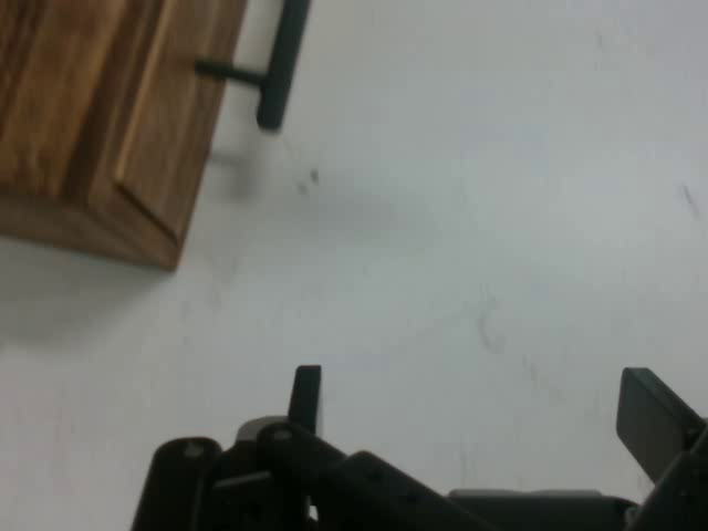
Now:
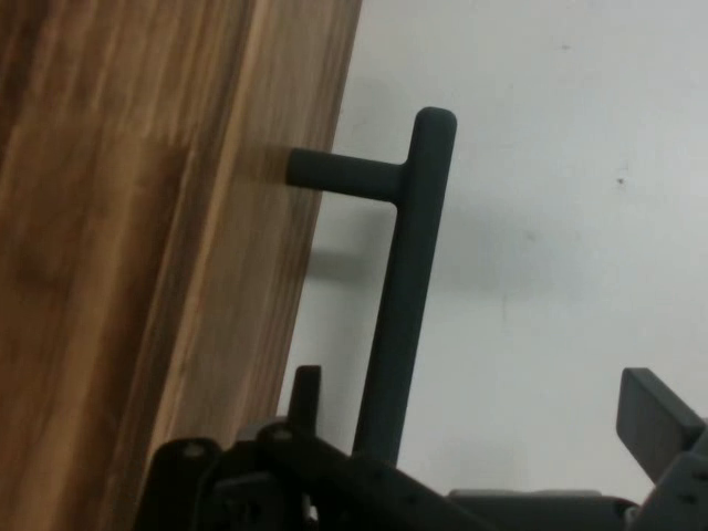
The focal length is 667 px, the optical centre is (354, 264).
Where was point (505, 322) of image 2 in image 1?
[377, 25]
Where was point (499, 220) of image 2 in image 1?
out of view
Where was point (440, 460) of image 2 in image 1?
[334, 99]
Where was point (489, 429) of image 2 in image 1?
[364, 82]
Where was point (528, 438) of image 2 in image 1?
[387, 87]
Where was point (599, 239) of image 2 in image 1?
out of view
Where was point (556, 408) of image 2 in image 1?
[404, 71]
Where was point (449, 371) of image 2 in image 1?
[342, 51]
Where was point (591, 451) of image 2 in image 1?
[422, 93]
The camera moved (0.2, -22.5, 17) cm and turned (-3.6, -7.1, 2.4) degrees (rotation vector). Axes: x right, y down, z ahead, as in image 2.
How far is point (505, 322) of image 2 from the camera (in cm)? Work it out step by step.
Match in image 1: (377, 25)
Lens distortion: small
Corrected for the turn = (377, 25) rotated by (3.6, 7.1, -2.4) degrees = (451, -29)
Shift in y = -29 - 322 = -351 px
Pixels from centre = -29 - 264 = -293 px
Depth = (focal length * move down - pixels from centre * move ahead) / shift = (667 * (-22.5) - (-293) * 17) / (-351) = (-15007.5 - (-4981)) / (-351) = -10026.5 / (-351) = 28.6 cm
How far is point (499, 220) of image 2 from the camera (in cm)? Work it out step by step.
Match in image 1: out of view, so can't triangulate
Estimated depth ≈ 29.7 cm
